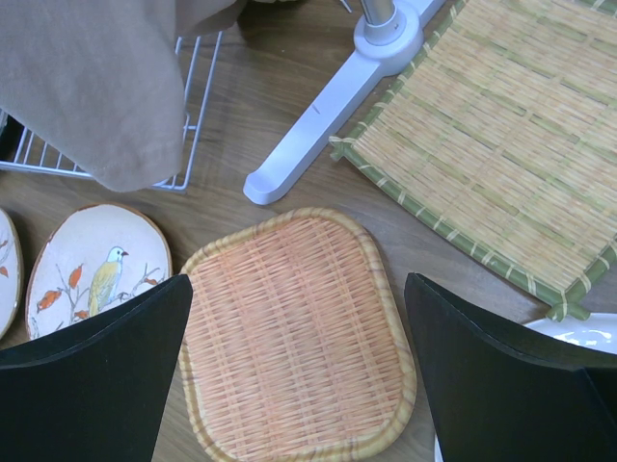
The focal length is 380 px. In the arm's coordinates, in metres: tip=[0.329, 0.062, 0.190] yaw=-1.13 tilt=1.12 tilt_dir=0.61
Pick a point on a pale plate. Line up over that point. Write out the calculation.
Pale plate: at (596, 332)
Spot straight below the gripper: (372, 298)
Error right in the picture ≈ 0.146 m
Error up in the picture ≈ -0.027 m
Picture right, in the arm's axes = (cos(yaw), sin(yaw)) = (cos(-1.13), sin(-1.13)) = (0.427, -0.904)
Picture up, in the arm's axes = (-sin(yaw), cos(yaw)) = (0.904, 0.427)
Move = error right · picture right + error up · picture up = 0.146 · (0.427, -0.904) + (-0.027) · (0.904, 0.427) = (0.038, -0.144) m
Target = tip + move = (0.329, 0.062) + (0.038, -0.144) = (0.367, -0.082) m
Distance to move = √(0.038² + (-0.144)²) = 0.149 m
Already lined up (within 0.02 m)? 0.149 ≥ 0.02, so no
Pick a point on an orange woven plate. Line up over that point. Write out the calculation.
Orange woven plate: at (299, 371)
Spot straight below the gripper: (372, 298)
Error right in the picture ≈ -0.067 m
Error up in the picture ≈ -0.057 m
Picture right, in the arm's axes = (cos(yaw), sin(yaw)) = (cos(-1.13), sin(-1.13)) = (0.427, -0.904)
Picture up, in the arm's axes = (-sin(yaw), cos(yaw)) = (0.904, 0.427)
Move = error right · picture right + error up · picture up = -0.067 · (0.427, -0.904) + (-0.057) · (0.904, 0.427) = (-0.080, 0.036) m
Target = tip + move = (0.329, 0.062) + (-0.080, 0.036) = (0.249, 0.098) m
Distance to move = √((-0.080)² + 0.036²) = 0.088 m
Already lined up (within 0.02 m)? 0.088 ≥ 0.02, so no
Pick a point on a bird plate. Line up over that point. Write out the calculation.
Bird plate: at (106, 255)
Spot straight below the gripper: (372, 298)
Error right in the picture ≈ -0.288 m
Error up in the picture ≈ 0.054 m
Picture right, in the arm's axes = (cos(yaw), sin(yaw)) = (cos(-1.13), sin(-1.13)) = (0.427, -0.904)
Picture up, in the arm's axes = (-sin(yaw), cos(yaw)) = (0.904, 0.427)
Move = error right · picture right + error up · picture up = -0.288 · (0.427, -0.904) + 0.054 · (0.904, 0.427) = (-0.074, 0.283) m
Target = tip + move = (0.329, 0.062) + (-0.074, 0.283) = (0.255, 0.345) m
Distance to move = √((-0.074)² + 0.283²) = 0.293 m
Already lined up (within 0.02 m)? 0.293 ≥ 0.02, so no
